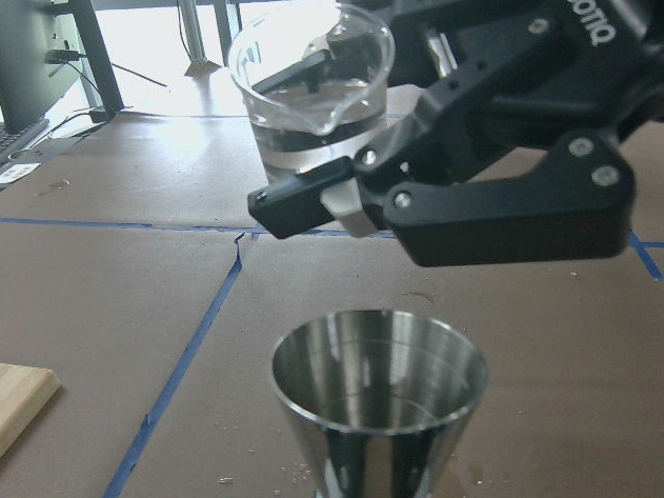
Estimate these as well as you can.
Operator: How far into the scene is pixel 0,211, counting from the camera (inches)? Number only.
Robot: 25.3
Operator: What distance separates pixel 59,462 from pixel 617,287 (inches)? Number only.
Robot: 18.2
Operator: For pixel 617,287 and pixel 59,462, which is farther from the camera?
Robot: pixel 617,287
Operator: Say which is nearer to the lens: pixel 319,101 or pixel 238,447.
Robot: pixel 319,101
